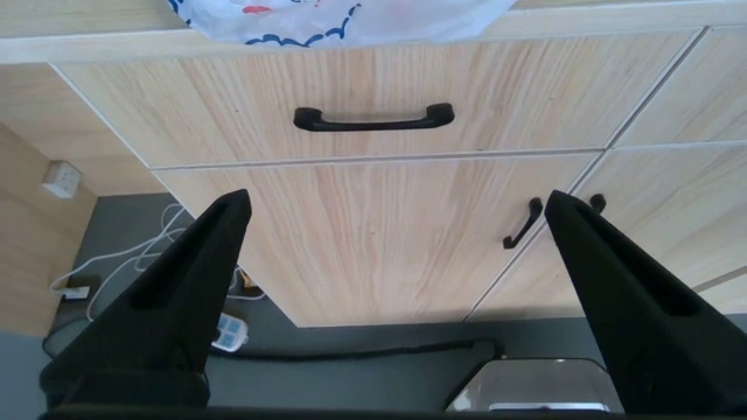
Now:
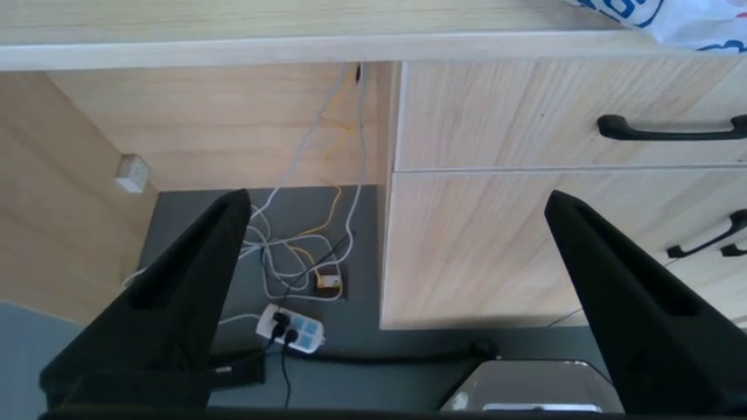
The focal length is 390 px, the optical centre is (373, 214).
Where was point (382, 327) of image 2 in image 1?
[296, 324]
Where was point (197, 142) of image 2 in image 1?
[119, 148]
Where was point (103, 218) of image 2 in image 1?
[27, 223]
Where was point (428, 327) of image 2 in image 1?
[344, 324]
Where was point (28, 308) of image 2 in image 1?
out of view
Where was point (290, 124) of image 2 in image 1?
hidden
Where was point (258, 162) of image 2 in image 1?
hidden
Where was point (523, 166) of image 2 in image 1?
[268, 160]
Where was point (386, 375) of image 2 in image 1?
[304, 372]
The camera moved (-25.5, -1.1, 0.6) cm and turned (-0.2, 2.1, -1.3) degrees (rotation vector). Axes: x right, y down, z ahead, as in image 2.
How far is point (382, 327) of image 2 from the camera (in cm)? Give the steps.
In image 1: (296, 324)
Lens distortion: small
Corrected for the turn = (296, 324) rotated by (0.2, -2.1, 1.3) degrees = (279, 321)
Disparity in x = 279 - 382 = -103 px
Pixels from centre = 279 - 373 = -94 px
Depth = (focal length · move right - pixels from centre · move ahead) / disparity = (390 · (-25.5) - (-94) · 0.6) / (-103) = (-9945 - (-56.4)) / (-103) = -9888.6 / (-103) = 96.0 cm
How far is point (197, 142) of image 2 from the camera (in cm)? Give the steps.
In image 1: (119, 148)
Lens distortion: small
Corrected for the turn = (119, 148) rotated by (0.2, -2.1, 1.3) degrees = (100, 139)
Disparity in x = 100 - 197 = -97 px
Pixels from centre = 100 - 373 = -273 px
Depth = (focal length · move right - pixels from centre · move ahead) / disparity = (390 · (-25.5) - (-273) · 0.6) / (-97) = (-9945 - (-163.8)) / (-97) = -9781.2 / (-97) = 100.8 cm
